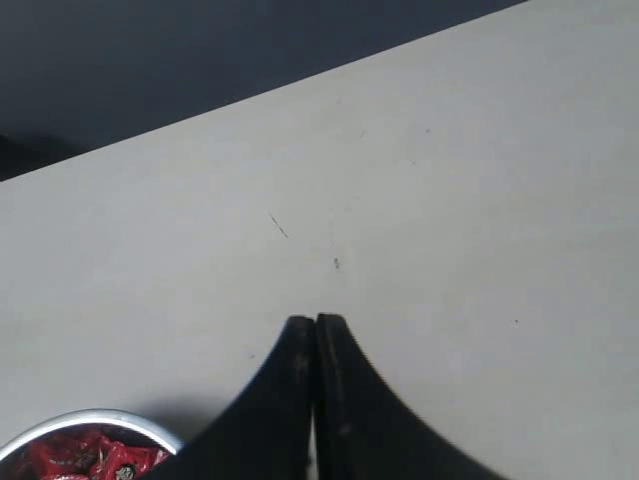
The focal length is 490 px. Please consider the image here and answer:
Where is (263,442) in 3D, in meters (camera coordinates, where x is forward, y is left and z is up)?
(0.067, 0.007, -0.030)

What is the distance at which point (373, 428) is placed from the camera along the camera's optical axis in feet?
0.233

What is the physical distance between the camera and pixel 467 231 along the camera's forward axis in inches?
12.25

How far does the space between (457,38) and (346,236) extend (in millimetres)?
177

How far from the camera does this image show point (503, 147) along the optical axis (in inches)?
12.89

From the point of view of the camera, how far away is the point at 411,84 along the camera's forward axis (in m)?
0.373

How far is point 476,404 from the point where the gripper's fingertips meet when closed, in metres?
0.185

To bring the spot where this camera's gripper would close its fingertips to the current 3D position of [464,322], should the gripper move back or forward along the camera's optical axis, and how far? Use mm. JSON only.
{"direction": "forward", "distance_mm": 168}

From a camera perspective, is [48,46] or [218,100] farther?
[218,100]

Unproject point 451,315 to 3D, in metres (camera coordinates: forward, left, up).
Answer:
(0.293, -0.079, -0.057)

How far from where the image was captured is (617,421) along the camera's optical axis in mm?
246

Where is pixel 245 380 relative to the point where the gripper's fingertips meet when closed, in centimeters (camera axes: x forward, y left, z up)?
(19.7, 4.6, -7.1)

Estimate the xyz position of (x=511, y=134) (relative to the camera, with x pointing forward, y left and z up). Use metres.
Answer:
(0.330, -0.129, 0.057)

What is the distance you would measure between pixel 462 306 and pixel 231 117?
24.7 centimetres

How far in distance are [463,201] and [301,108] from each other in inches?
6.12

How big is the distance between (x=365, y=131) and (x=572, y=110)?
13.8 centimetres

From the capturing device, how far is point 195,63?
0.719 meters

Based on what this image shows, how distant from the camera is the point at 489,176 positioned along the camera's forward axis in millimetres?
322

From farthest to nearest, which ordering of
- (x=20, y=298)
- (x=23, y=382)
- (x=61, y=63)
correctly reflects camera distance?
(x=61, y=63) → (x=20, y=298) → (x=23, y=382)

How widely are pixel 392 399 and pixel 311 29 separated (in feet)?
2.148

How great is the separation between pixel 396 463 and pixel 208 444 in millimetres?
25

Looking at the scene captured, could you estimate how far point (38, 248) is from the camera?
1.401 feet

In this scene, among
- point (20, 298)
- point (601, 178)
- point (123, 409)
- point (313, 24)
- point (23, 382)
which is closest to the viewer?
point (601, 178)

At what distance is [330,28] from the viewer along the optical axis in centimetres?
66.7

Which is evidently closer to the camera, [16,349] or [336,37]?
[16,349]

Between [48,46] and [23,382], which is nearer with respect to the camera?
[23,382]

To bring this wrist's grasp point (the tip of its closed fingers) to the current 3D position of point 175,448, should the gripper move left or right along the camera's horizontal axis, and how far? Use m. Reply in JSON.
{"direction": "left", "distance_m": 0.078}
